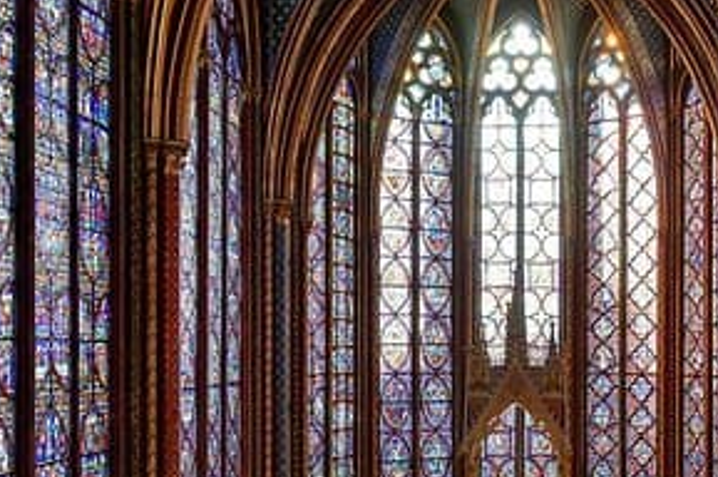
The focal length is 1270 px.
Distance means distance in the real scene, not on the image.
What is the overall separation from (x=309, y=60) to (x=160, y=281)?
7808mm

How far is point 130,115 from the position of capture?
1515cm

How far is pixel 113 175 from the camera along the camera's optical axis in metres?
14.9

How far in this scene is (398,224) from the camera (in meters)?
25.6

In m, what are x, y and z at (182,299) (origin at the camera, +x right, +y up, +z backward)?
(-2.34, -0.82, -17.41)

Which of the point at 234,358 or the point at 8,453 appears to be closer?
the point at 8,453

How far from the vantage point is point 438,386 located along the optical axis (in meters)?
25.6

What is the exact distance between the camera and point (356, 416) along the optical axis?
2484 cm

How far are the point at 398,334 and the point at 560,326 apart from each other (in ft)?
10.7

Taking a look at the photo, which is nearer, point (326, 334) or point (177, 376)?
point (177, 376)

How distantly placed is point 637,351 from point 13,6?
15730 millimetres

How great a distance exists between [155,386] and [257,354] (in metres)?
5.54

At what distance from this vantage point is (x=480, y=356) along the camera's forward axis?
23.4 metres

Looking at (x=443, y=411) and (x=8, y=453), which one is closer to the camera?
(x=8, y=453)

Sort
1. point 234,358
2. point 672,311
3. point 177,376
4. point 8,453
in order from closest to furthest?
1. point 8,453
2. point 177,376
3. point 234,358
4. point 672,311

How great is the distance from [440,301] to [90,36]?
1280 centimetres

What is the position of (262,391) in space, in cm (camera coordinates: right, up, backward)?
(-154, -248, -2082)

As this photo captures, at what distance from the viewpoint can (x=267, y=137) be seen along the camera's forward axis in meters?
21.3

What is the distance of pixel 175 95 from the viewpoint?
1555 cm

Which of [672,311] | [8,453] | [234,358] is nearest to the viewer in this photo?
[8,453]

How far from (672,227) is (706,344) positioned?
2.48 metres

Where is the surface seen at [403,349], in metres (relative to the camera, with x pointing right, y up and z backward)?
(0.91, -2.22, -25.47)

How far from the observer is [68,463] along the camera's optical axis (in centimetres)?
1351
